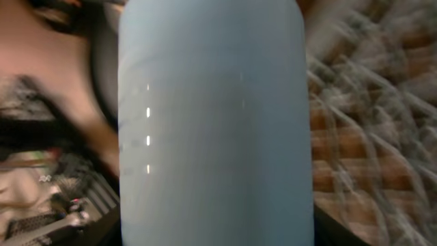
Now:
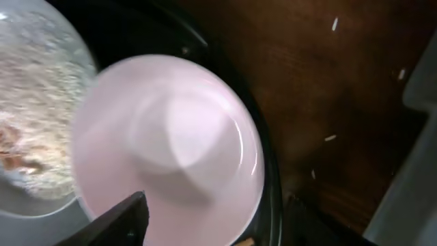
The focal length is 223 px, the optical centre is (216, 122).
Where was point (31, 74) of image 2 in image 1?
out of view
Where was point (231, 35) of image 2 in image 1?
out of view
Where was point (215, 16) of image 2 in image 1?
out of view
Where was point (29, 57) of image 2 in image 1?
out of view
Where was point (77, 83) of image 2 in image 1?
out of view
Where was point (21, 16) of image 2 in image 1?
out of view
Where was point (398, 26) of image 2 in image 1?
out of view
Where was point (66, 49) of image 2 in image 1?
out of view
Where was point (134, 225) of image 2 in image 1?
on the gripper
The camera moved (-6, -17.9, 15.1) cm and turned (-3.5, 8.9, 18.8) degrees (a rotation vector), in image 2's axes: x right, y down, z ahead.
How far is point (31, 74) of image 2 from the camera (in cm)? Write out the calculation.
Same point in image 1: out of view, so can't triangulate
Depth by eye ≈ 18.6 cm
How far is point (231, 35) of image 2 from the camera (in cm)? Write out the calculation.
Same point in image 1: out of view, so can't triangulate
Depth by eye ≈ 16.1 cm
